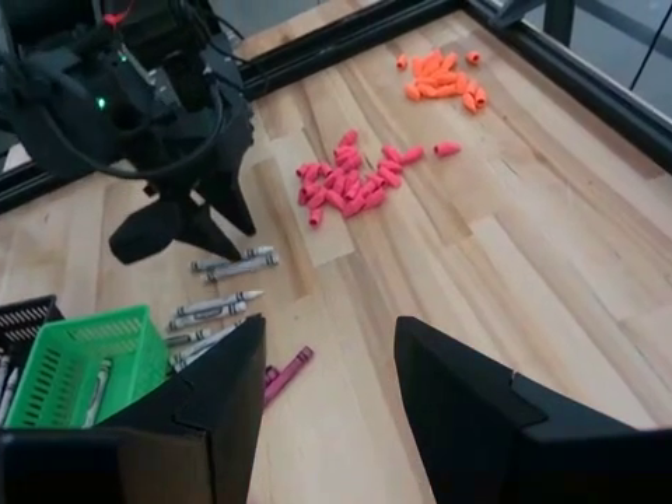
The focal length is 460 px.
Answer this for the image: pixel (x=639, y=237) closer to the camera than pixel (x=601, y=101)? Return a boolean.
True

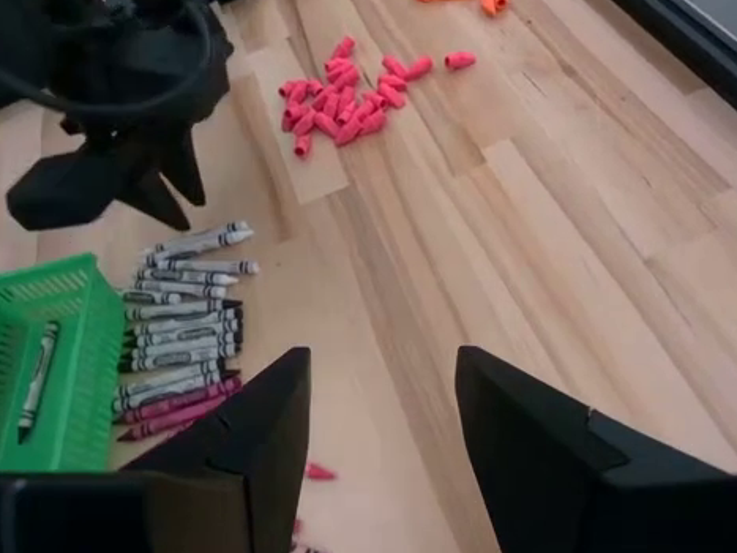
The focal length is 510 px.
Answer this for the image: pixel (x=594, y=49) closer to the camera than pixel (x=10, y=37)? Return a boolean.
False

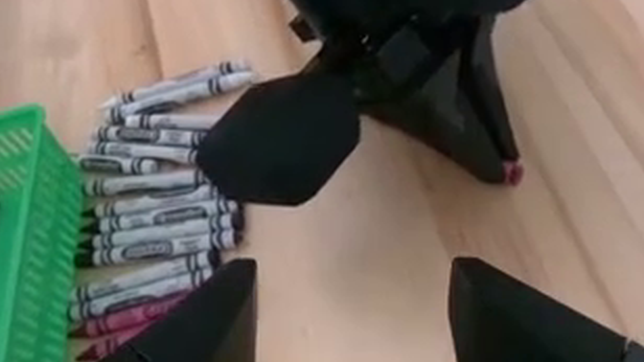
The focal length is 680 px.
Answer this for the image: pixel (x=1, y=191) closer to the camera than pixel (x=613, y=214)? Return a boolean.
False

